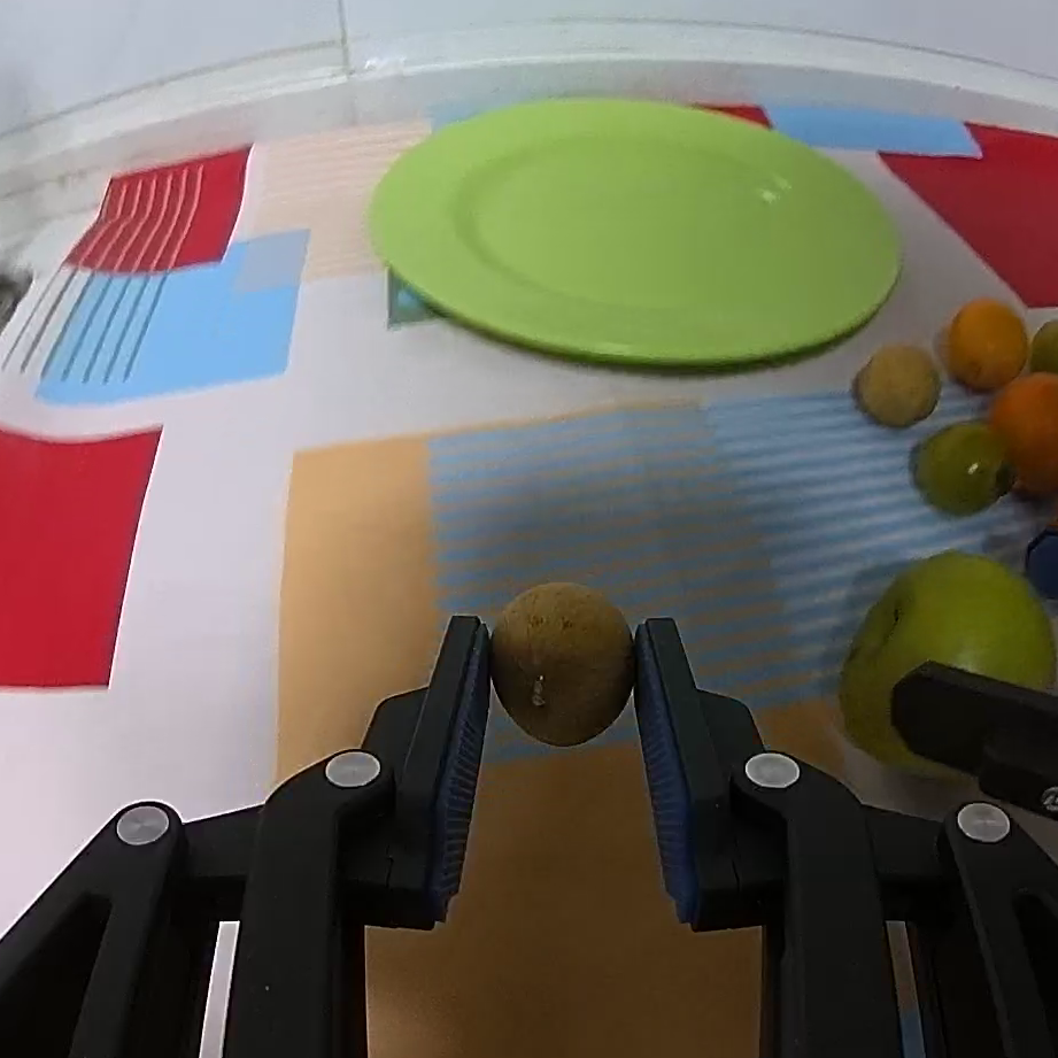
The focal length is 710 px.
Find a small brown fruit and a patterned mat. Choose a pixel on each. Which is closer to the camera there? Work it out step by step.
Small brown fruit: pixel (564, 676), depth ≈ 10.8 cm
Patterned mat: pixel (386, 553), depth ≈ 18.0 cm
Depths: 10.8 < 18.0
Closer to the camera: small brown fruit
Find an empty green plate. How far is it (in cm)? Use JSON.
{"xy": [639, 248], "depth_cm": 27.1}
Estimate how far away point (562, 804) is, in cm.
13.7
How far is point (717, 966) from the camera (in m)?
0.11
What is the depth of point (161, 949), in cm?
4.8
